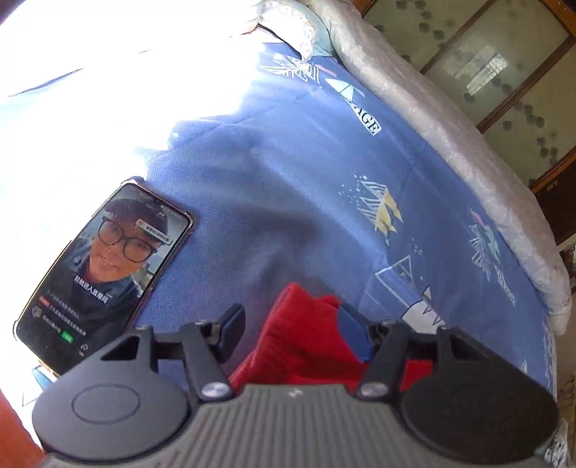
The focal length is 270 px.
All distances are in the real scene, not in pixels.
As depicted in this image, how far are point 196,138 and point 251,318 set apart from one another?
0.200m

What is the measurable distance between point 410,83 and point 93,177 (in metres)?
1.159

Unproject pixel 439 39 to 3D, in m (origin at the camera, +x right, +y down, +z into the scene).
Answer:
(1.072, -1.561, 1.323)

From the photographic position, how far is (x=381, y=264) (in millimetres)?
316

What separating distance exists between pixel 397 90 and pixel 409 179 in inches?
16.16

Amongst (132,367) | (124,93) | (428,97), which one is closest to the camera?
(132,367)

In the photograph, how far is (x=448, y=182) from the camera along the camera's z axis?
2.062ft

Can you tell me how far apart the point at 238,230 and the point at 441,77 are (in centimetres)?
215.6

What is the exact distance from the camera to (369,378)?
2.56 inches

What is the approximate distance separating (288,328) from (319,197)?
18.7 cm

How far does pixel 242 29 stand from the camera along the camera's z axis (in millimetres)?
473

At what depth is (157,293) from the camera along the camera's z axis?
173 mm

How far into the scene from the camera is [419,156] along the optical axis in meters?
0.594

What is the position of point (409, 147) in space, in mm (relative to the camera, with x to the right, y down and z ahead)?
(277, -245, 581)

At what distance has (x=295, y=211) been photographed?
284 millimetres

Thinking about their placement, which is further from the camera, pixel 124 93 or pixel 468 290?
pixel 468 290

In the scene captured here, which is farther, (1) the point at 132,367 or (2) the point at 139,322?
(2) the point at 139,322

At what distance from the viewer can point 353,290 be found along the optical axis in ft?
0.890

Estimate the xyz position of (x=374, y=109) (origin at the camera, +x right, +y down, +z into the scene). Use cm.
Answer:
(19.7, -34.7, 58.8)

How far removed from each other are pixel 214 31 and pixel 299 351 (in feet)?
2.000

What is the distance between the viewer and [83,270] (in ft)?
0.467

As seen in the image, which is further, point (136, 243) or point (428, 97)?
point (428, 97)

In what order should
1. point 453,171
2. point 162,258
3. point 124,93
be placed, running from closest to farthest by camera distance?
point 162,258 → point 124,93 → point 453,171
